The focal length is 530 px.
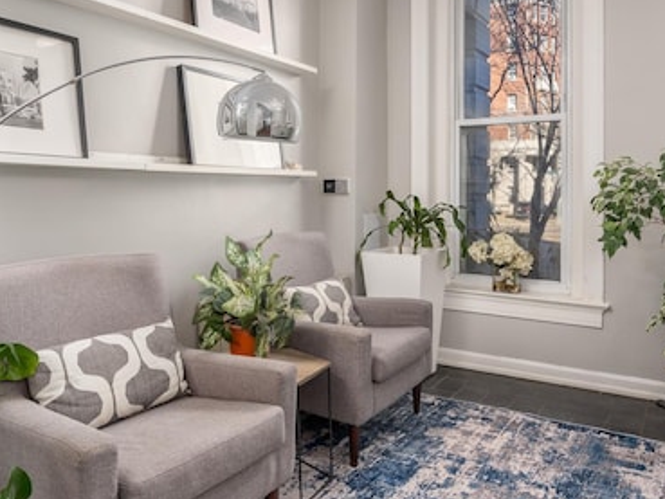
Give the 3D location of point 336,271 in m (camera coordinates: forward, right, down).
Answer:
(3.68, 0.04, 0.14)

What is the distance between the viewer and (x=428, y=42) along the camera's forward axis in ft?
12.0

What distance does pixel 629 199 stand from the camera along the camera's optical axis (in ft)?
8.72

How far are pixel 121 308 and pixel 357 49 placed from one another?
2288mm

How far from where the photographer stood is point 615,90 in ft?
9.83

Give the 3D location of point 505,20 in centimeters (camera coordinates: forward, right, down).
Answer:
(354, 122, -161)

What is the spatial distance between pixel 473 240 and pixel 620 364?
1227 millimetres

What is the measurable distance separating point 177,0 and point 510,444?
2716 millimetres

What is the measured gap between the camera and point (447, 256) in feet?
11.7

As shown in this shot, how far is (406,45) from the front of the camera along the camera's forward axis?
372 cm

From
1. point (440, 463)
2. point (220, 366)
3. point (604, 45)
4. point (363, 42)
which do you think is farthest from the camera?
point (363, 42)

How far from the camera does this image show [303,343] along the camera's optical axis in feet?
8.19

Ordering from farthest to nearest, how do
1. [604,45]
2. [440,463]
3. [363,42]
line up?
[363,42] → [604,45] → [440,463]

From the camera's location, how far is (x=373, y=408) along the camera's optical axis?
248 cm

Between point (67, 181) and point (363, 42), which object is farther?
point (363, 42)

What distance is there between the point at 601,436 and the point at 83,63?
2927 mm

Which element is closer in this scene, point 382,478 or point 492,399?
point 382,478

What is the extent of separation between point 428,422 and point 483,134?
6.56 ft

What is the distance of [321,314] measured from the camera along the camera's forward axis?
2.71 meters

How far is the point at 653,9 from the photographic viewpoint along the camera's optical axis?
2834 mm

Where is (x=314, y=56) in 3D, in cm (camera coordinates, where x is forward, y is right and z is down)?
(358, -11, -132)

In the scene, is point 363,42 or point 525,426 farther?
point 363,42

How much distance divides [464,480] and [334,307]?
0.99 m
